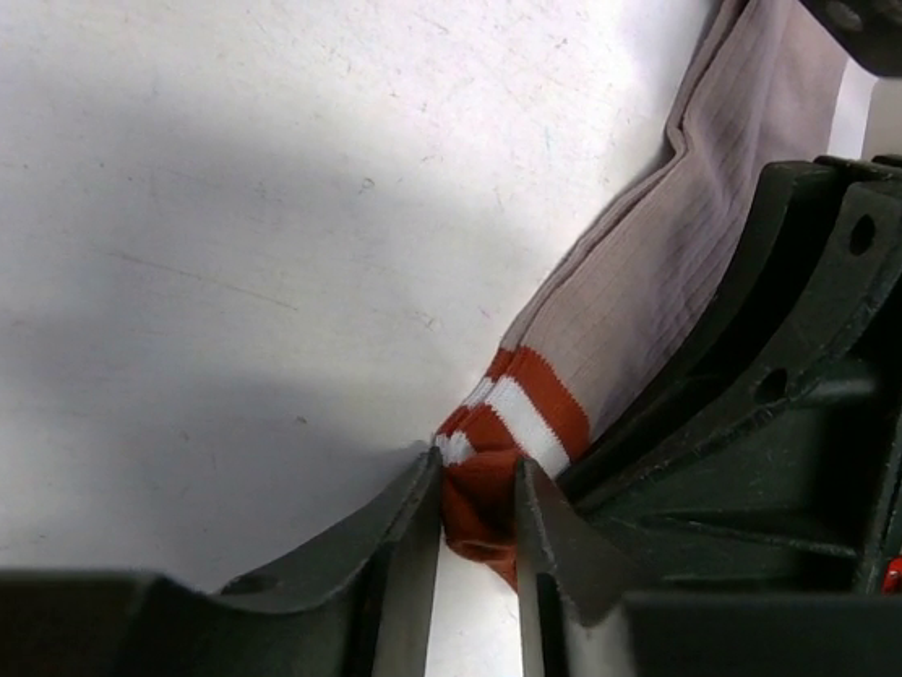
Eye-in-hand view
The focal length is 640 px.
Estimate how much forward motion is left before the fingertips come level with the sock. Answer in inches. Just the number.
2.2

Check whether the sock lies right of the TCP.
Yes

